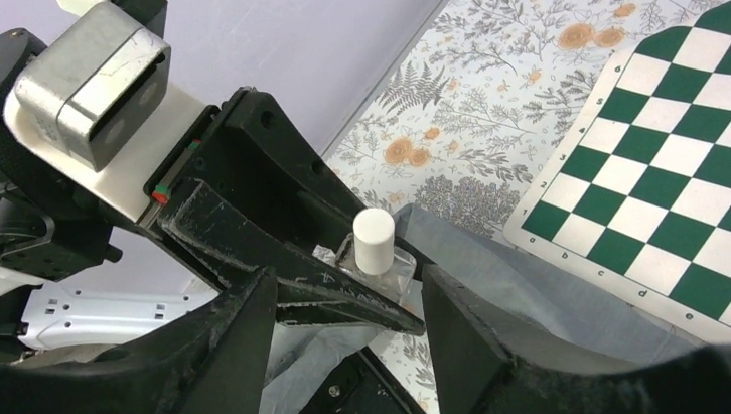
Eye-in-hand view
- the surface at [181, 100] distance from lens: 17.9 centimetres
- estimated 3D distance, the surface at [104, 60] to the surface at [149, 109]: 3.6 centimetres
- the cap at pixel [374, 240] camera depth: 16.1 centimetres
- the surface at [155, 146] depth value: 17.1 centimetres
